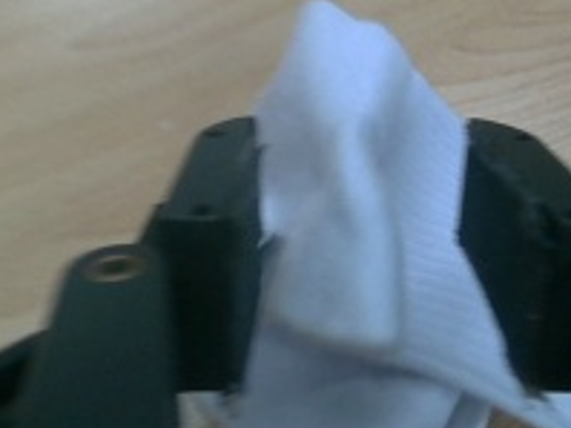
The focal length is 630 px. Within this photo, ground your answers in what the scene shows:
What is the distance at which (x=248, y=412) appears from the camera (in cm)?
13.5

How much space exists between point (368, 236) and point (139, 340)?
63 millimetres

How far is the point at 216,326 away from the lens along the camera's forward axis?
0.082 metres

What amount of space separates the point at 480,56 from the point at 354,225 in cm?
9.8

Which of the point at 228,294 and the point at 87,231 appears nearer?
the point at 228,294

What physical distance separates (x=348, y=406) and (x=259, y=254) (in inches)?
2.12

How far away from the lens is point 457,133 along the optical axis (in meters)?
0.170

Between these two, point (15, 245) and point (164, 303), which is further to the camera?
point (15, 245)

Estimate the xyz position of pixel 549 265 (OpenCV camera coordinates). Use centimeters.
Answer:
(3.3, 0.6, 7.6)

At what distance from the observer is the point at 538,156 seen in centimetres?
9.3

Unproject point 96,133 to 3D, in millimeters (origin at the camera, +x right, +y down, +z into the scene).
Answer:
(-50, -21, 168)

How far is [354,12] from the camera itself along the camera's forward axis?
0.633 feet

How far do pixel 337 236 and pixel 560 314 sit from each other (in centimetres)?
5.1

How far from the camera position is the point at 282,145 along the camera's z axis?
147 millimetres

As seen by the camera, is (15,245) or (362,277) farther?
(15,245)

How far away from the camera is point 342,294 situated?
117mm

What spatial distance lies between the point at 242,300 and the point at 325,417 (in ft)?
0.202

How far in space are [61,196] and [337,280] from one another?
79 mm

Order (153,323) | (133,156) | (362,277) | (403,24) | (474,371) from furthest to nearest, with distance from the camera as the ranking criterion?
(403,24) > (133,156) > (474,371) > (362,277) > (153,323)

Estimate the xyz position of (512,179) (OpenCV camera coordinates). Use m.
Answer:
(0.032, -0.005, 0.086)

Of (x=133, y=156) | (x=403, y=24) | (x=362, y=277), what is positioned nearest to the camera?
(x=362, y=277)

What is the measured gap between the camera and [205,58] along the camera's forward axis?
181 mm

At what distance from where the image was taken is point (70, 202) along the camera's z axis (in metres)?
0.159
